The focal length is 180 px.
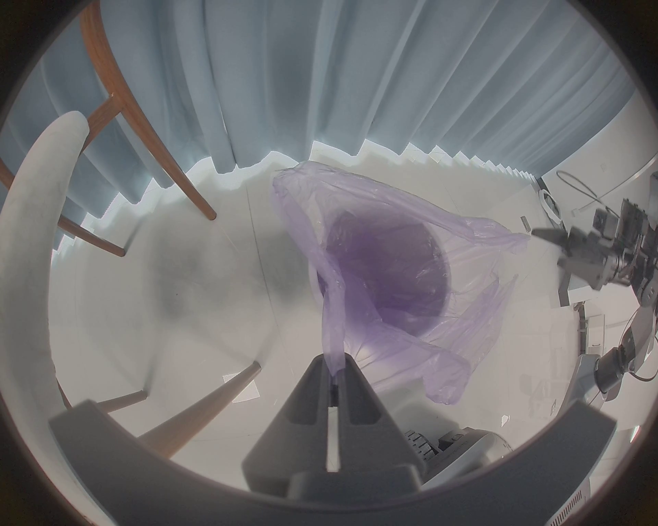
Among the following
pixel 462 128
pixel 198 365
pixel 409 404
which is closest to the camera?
pixel 198 365

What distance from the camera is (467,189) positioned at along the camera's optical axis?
0.709m

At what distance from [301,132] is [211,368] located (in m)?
0.658

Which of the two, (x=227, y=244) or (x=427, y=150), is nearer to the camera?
(x=227, y=244)

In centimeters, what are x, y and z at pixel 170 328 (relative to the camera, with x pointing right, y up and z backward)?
(-41.7, -17.4, -35.2)

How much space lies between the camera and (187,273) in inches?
15.68

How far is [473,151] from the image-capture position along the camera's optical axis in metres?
0.715

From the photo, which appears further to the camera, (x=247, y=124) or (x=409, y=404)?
(x=409, y=404)

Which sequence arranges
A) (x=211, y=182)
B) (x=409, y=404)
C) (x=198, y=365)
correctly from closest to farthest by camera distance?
(x=198, y=365) → (x=409, y=404) → (x=211, y=182)

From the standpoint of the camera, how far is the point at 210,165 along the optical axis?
19.44 inches

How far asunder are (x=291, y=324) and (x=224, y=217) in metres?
0.352

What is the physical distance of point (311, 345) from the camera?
1.363 feet

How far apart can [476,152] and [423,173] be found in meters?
0.488

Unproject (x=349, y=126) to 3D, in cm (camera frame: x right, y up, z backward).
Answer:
(6.7, 43.2, -47.4)

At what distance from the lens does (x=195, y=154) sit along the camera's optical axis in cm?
41.4

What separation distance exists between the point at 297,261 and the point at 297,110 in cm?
39.4

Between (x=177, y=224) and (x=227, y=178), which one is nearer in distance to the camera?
(x=177, y=224)

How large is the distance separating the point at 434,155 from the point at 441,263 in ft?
2.636

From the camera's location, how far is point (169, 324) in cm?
35.5

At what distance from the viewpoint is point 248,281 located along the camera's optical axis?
428 mm

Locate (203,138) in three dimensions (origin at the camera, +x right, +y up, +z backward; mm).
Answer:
(-374, 372, -391)

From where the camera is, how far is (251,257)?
445 mm

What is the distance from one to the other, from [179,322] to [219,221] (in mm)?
298
